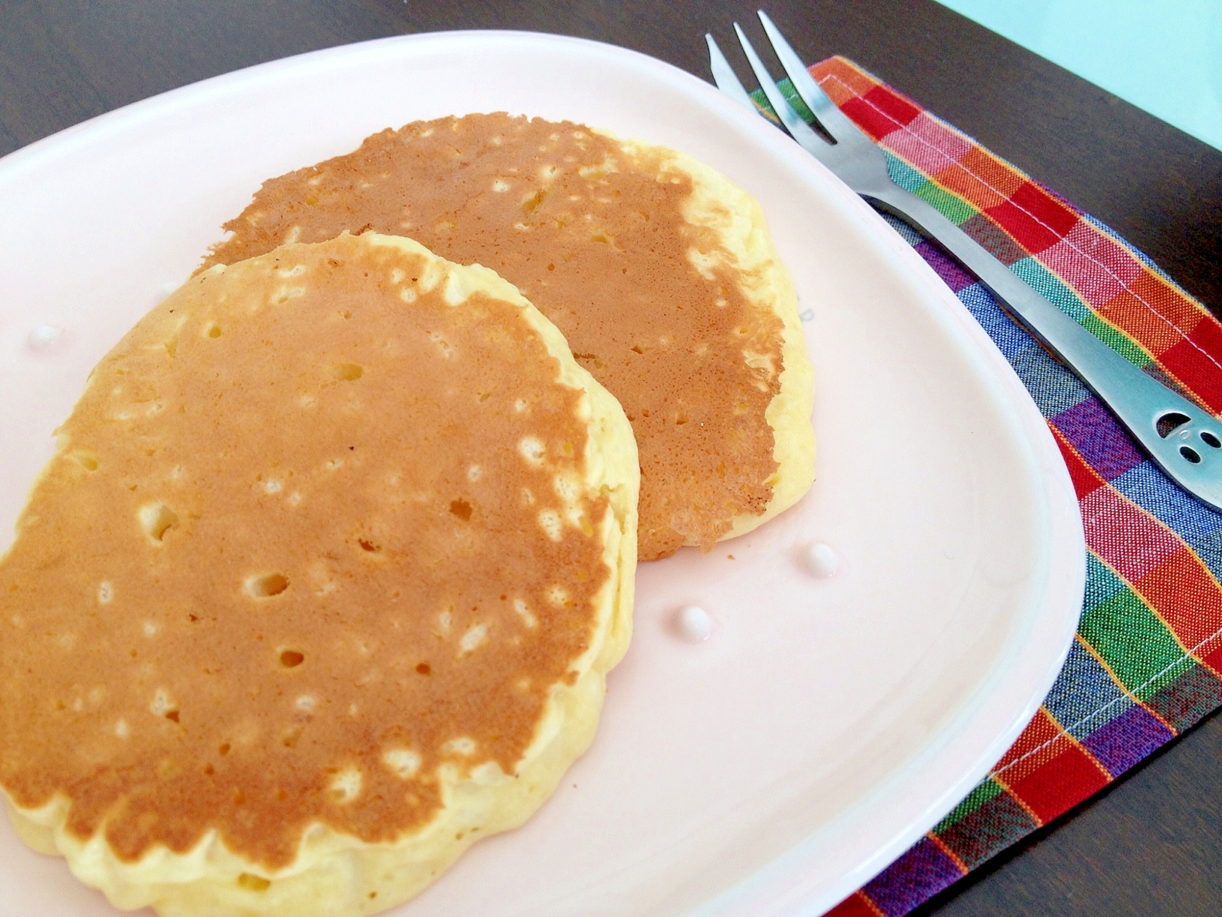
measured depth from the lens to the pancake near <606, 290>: 223mm
